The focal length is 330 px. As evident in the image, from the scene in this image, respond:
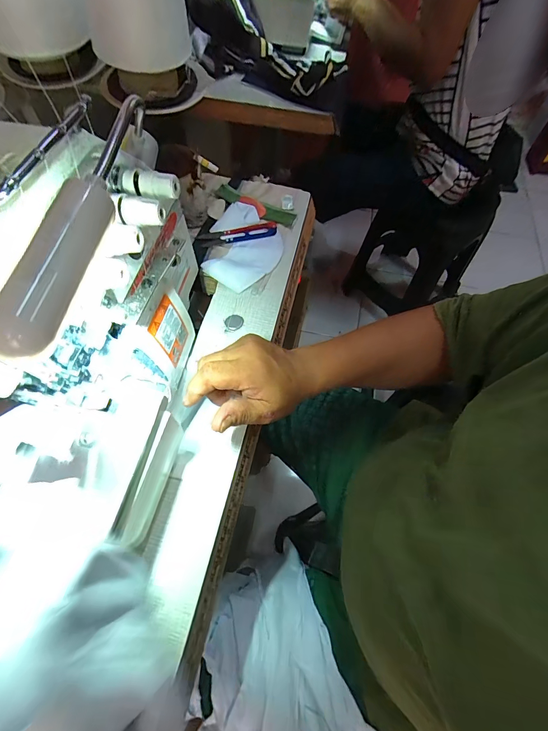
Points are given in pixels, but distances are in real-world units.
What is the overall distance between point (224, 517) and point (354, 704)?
26.4 cm

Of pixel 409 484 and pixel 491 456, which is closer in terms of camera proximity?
pixel 491 456

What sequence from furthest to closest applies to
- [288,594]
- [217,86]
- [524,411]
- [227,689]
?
[217,86]
[288,594]
[227,689]
[524,411]

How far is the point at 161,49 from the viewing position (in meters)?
0.363

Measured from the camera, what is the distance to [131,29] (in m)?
0.346

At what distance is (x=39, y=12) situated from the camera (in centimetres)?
33.1

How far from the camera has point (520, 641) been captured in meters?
0.187

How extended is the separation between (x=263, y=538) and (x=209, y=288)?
31.13 inches

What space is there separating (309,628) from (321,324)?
1070mm

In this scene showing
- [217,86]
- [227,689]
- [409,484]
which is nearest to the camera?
[409,484]

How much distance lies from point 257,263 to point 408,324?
0.212 metres

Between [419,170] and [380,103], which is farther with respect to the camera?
[380,103]

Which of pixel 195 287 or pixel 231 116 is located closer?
pixel 195 287

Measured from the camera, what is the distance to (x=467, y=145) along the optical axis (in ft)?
2.684

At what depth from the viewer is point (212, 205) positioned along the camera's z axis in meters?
0.511

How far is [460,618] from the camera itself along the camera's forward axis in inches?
8.87

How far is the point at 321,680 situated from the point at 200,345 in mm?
402

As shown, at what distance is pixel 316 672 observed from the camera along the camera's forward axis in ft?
1.220

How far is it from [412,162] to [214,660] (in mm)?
1086

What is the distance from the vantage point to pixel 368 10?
0.728 m

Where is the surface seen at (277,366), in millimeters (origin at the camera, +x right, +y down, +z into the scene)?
(3, 1, 320)

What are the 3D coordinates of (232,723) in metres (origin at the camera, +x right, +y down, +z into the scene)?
(-0.049, 0.422, 0.389)

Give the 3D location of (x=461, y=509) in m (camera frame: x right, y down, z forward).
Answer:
(0.143, 0.110, 0.251)
